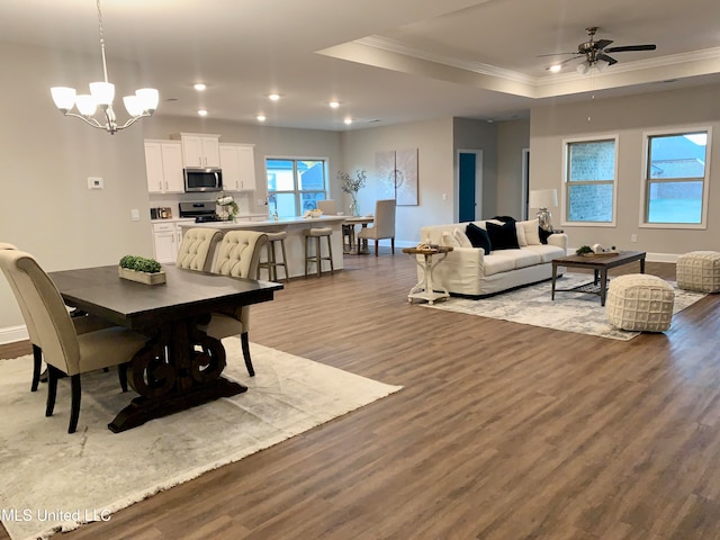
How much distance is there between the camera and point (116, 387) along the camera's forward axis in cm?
352

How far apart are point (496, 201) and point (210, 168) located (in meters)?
6.17

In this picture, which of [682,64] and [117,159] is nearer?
[117,159]

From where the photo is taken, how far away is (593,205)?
9.14m

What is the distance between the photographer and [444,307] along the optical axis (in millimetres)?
5621

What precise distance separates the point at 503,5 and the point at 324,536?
4.70m

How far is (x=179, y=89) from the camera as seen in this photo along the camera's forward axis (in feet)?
22.5

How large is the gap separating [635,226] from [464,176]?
352cm

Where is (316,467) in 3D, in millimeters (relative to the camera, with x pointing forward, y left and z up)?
(2469, 204, -929)

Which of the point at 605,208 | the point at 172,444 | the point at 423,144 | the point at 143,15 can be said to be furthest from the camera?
the point at 423,144

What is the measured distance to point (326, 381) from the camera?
3510 mm

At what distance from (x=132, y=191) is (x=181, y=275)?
85.9 inches

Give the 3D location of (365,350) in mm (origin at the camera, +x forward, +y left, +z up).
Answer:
(4211, -41, -646)

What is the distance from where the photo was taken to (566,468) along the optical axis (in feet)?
7.86

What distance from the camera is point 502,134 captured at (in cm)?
1143

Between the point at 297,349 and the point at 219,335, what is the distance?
951 millimetres

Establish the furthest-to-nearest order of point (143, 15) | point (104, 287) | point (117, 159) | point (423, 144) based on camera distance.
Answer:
1. point (423, 144)
2. point (117, 159)
3. point (143, 15)
4. point (104, 287)

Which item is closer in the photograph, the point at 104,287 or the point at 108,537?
the point at 108,537

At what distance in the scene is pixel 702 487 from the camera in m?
2.21

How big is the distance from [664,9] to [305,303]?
4.73 meters

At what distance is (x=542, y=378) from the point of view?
3520 millimetres

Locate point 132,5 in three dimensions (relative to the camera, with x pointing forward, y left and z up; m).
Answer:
(3.79, 1.65, 1.91)

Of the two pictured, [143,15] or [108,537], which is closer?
[108,537]
